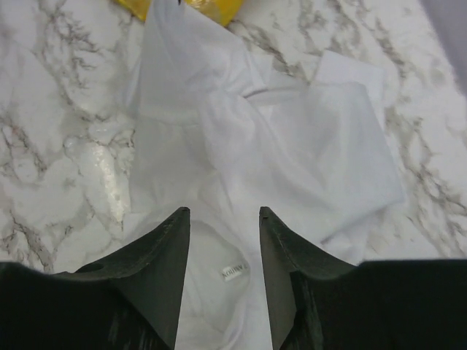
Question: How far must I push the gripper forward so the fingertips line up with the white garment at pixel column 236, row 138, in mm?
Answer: 199 mm or so.

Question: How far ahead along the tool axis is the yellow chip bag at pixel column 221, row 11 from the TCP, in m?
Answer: 0.323 m from the fingertips.

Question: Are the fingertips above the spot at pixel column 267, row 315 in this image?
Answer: Yes.

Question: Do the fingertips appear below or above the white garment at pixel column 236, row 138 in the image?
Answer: In the image, the fingertips are below the white garment at pixel column 236, row 138.

